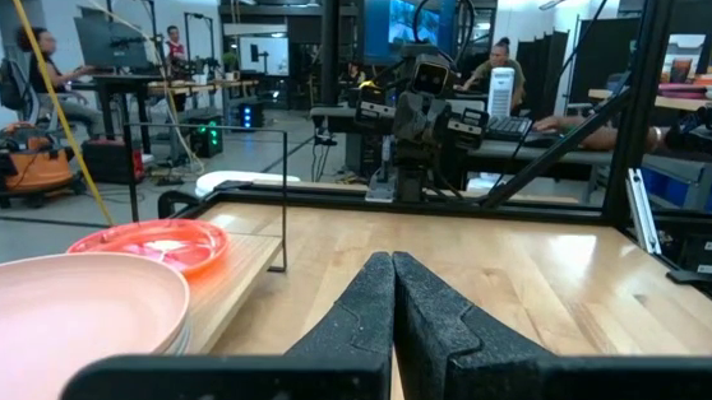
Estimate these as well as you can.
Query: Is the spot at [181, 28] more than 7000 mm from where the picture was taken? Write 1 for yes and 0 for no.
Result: 0
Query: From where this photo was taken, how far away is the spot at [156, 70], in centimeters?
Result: 439.8 cm
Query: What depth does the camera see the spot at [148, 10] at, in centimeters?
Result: 455.5 cm
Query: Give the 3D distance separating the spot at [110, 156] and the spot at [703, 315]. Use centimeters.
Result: 416.9 cm
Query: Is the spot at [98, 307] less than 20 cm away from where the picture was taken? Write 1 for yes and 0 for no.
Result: 0
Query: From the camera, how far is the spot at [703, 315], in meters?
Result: 0.448 m
